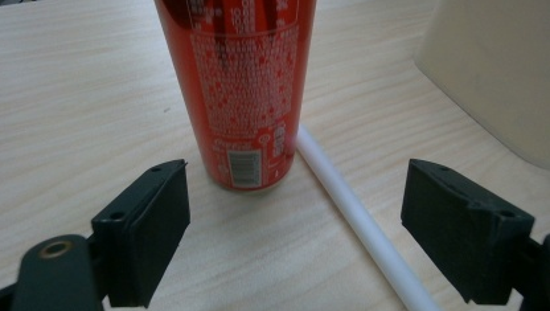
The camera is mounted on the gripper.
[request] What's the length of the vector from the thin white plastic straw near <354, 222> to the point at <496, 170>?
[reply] 10.8 centimeters
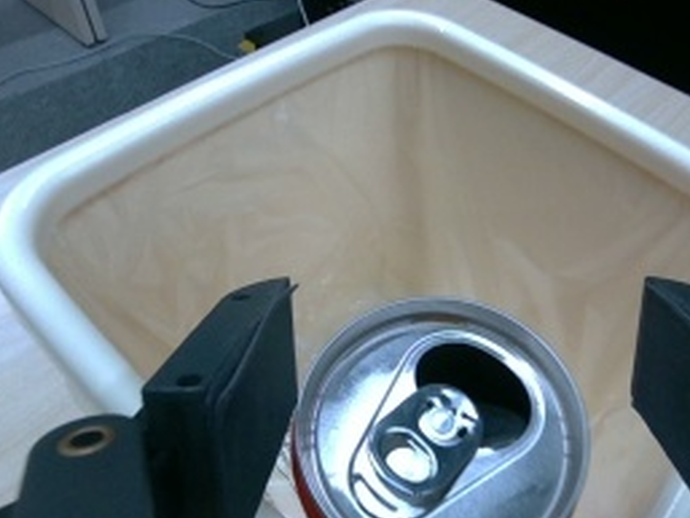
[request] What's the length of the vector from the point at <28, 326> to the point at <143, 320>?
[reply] 6.5 centimeters
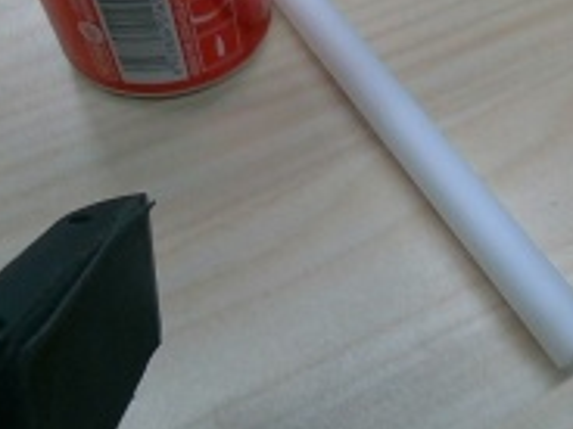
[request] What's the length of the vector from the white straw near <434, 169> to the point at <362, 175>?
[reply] 1.9 centimeters
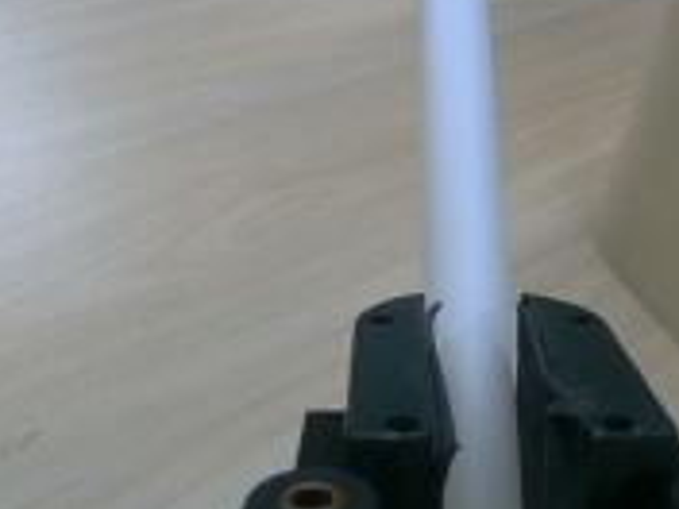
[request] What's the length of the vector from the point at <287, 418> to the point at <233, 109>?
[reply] 12.3 centimeters
